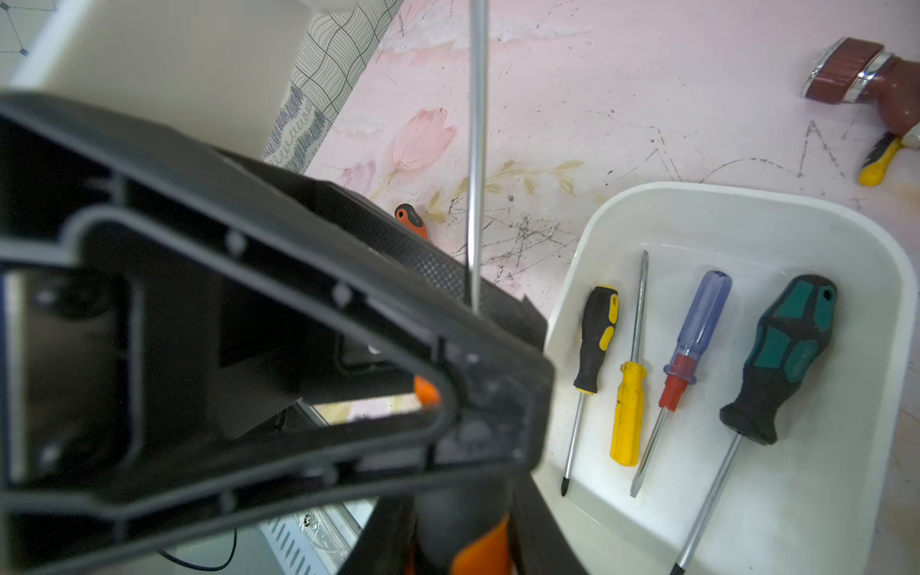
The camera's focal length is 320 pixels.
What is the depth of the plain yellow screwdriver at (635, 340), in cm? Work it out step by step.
True size ~ 16.2 cm
Edge pixels: (623, 465), (645, 251)
Size in the image = sqrt((645 - 623)**2 + (465 - 251)**2) = 215 px
Distance from the camera = focal length * true size / size in the image = 320 * 16.2 / 215 = 24.1 cm
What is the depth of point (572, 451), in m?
0.26
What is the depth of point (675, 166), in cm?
30.3
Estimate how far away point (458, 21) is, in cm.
54.9
